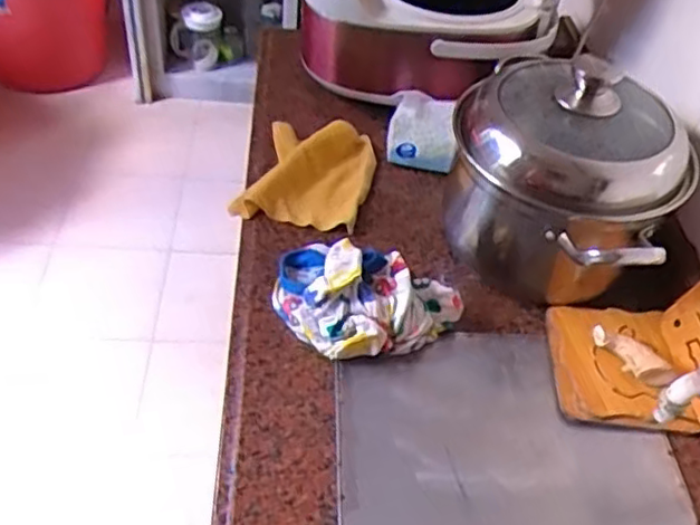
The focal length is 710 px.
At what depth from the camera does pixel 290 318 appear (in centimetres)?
71.1

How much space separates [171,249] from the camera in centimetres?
184.0

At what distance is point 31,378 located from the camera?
1664 mm

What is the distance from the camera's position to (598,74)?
2.282ft

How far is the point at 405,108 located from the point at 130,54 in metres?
1.603

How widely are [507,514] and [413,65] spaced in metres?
0.583

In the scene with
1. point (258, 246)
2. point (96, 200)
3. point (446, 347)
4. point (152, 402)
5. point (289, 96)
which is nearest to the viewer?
point (446, 347)

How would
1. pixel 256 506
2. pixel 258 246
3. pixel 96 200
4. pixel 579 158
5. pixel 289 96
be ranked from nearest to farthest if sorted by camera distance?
1. pixel 256 506
2. pixel 579 158
3. pixel 258 246
4. pixel 289 96
5. pixel 96 200

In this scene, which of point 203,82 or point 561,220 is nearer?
point 561,220

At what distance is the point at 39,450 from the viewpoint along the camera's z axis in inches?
65.00

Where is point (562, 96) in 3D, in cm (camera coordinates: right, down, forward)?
(20.7, -16.2, 69.4)

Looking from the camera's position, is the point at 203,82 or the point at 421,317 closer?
the point at 421,317

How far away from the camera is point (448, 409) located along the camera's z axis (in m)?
0.677

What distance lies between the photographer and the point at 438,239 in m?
0.831

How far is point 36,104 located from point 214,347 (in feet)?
3.671

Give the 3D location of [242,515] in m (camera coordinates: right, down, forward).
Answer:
(-0.088, 0.208, 0.586)

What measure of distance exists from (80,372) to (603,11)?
134.2cm

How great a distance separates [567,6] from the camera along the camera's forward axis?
110.6cm

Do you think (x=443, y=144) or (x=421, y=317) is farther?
(x=443, y=144)

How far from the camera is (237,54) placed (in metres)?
2.224

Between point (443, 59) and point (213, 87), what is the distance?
1.417m

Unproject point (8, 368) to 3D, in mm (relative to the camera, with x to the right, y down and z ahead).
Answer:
(-798, 246, 1662)

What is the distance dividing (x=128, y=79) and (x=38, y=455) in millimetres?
1264
